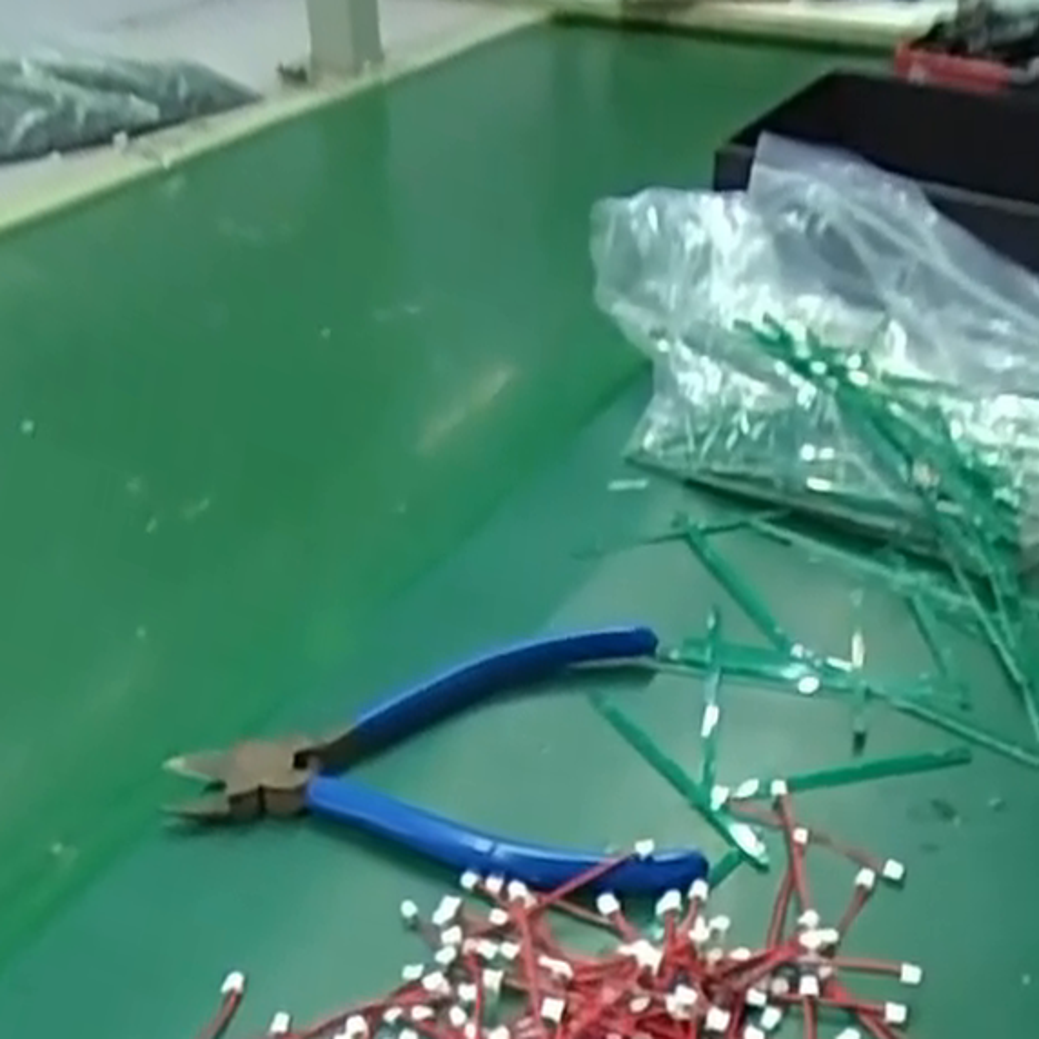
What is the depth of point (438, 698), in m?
0.39
